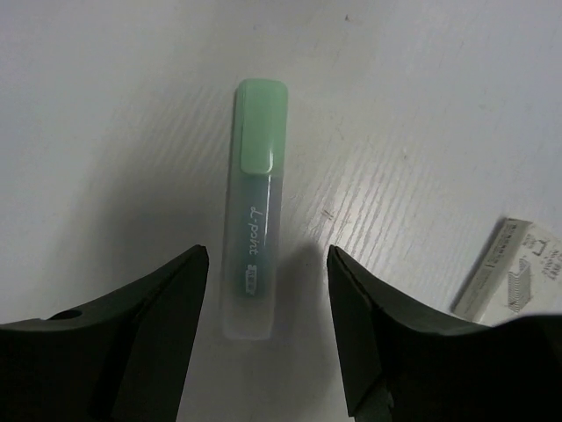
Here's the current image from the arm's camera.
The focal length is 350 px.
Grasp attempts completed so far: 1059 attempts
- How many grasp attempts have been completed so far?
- 1059 attempts
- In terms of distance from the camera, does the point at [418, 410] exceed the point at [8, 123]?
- No
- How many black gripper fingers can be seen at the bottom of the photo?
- Two fingers
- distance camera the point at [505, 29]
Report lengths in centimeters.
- 17.3 centimeters
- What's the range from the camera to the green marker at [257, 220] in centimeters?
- 15.5 centimeters
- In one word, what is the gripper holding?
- Nothing
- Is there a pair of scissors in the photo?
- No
